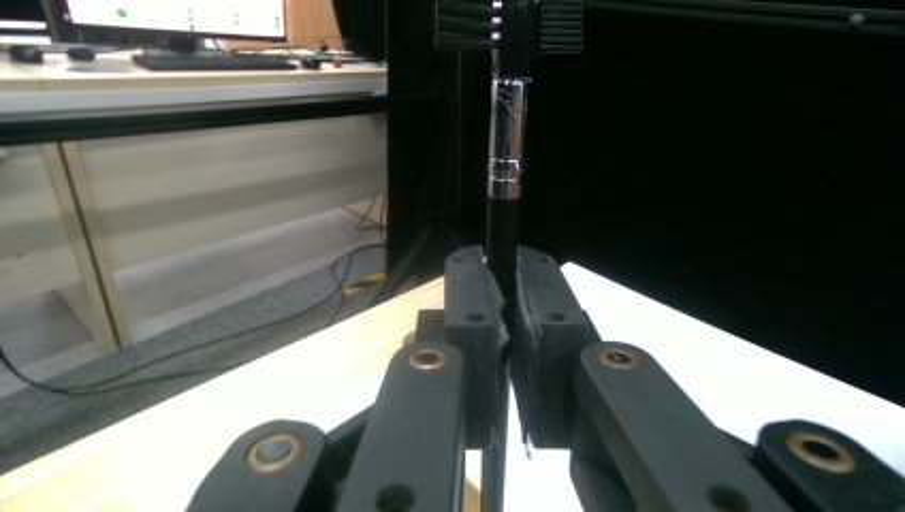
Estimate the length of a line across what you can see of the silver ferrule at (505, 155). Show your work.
Real size ≈ 2.2 cm
Opposite edges: (503, 197), (510, 80)
Size in the image = √((510 − 503)² + (197 − 80)²) = 117 px
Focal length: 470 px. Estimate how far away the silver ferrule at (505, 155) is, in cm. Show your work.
Distance = focal length × real size ÷ size in the image = 470 × 2.2 ÷ 117 = 8.8 cm
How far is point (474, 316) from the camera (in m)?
0.081
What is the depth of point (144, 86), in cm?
104.6
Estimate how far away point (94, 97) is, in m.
0.984
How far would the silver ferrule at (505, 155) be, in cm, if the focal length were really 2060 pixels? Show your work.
Distance = focal length × real size ÷ size in the image = 2060 × 2.2 ÷ 117 = 38.7 cm
